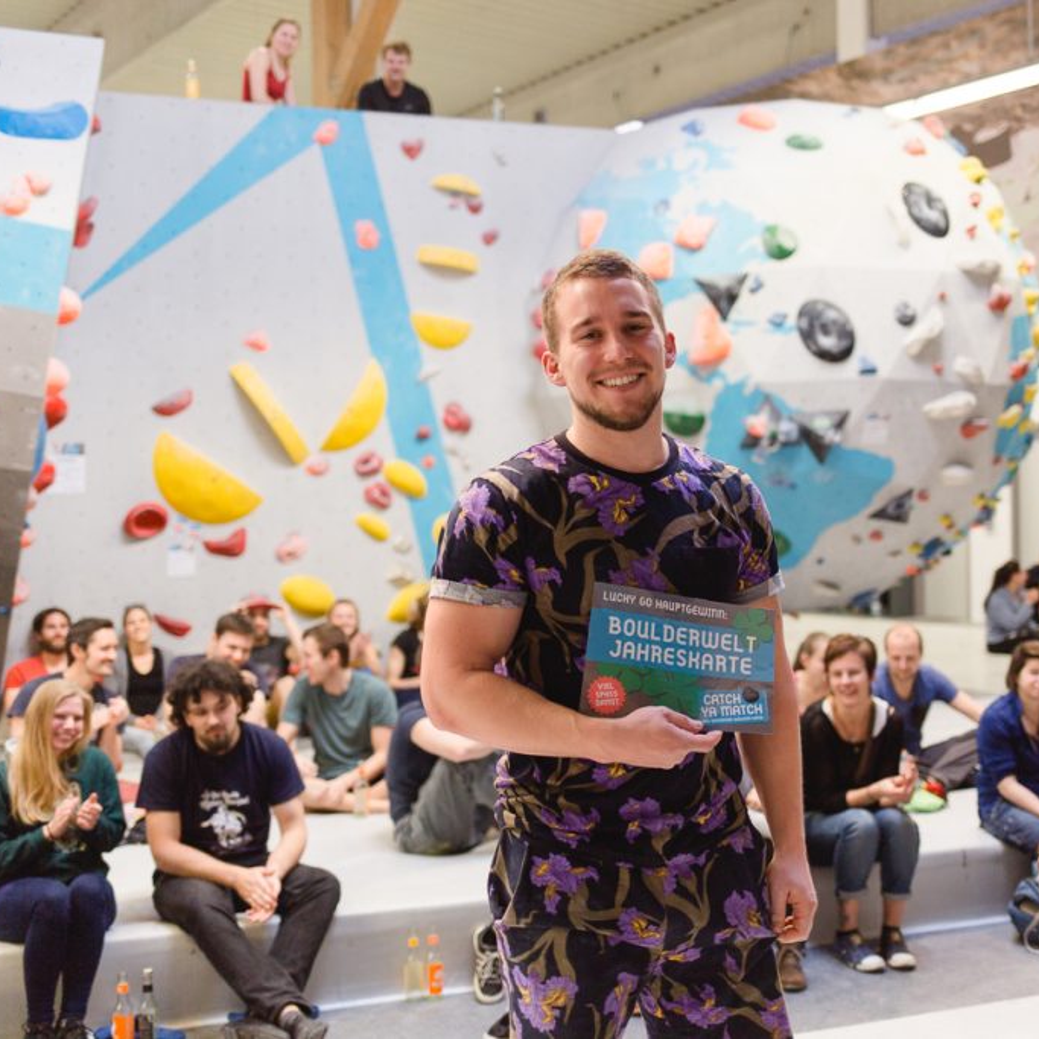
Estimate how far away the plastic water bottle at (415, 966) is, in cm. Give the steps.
Edges: (414, 933), (414, 998)
True span ≈ 20.5 cm
Span in pixels = 998 - 933 = 65 px
Focal length ≈ 1520 px
Distance from the camera = focal length × true span / span in pixels = 1520 × 20.5 / 65 = 479.4 cm
